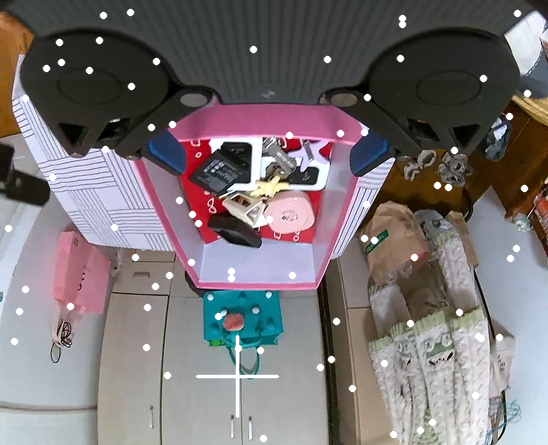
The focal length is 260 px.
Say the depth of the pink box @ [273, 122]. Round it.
0.19 m
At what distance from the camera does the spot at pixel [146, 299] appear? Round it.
1.15 m
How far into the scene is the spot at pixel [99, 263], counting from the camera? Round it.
0.94 m
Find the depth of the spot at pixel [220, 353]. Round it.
1.01 m
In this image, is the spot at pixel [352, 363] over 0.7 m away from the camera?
Yes
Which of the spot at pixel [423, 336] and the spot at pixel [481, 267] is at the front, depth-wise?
The spot at pixel [423, 336]
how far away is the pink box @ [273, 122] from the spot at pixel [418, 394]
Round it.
1.09 m
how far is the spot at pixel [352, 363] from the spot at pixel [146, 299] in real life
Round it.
1.06 m
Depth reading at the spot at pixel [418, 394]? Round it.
0.74 m
